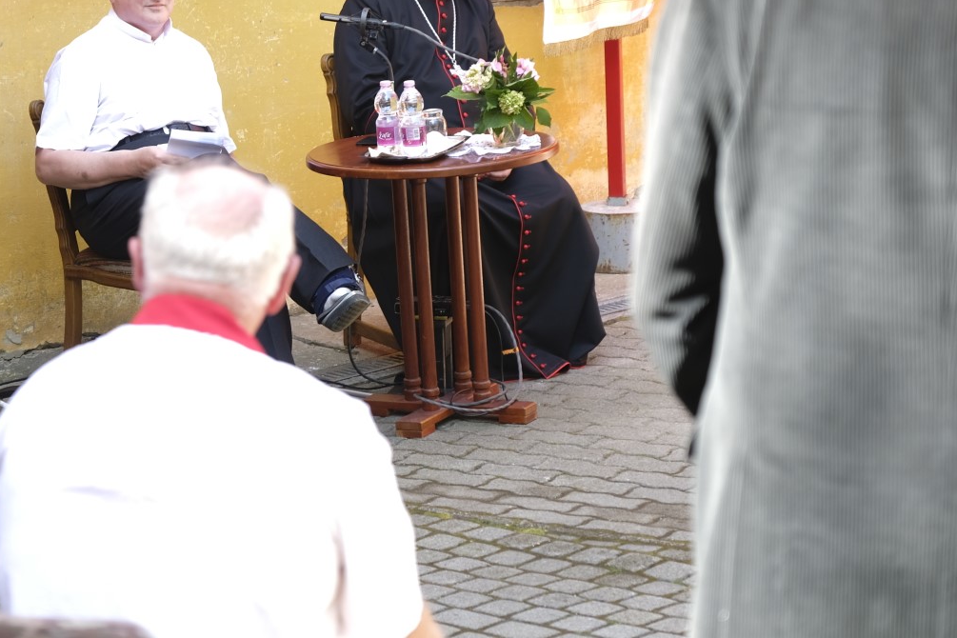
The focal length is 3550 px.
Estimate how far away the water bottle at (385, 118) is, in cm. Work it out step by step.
Edges: (384, 79), (388, 149)
Actual span ≈ 19.2 cm
Span in pixels = √((388 - 384)² + (149 - 79)²) = 70 px
Distance = focal length × actual span / span in pixels = 3550 × 19.2 / 70 = 973.7 cm
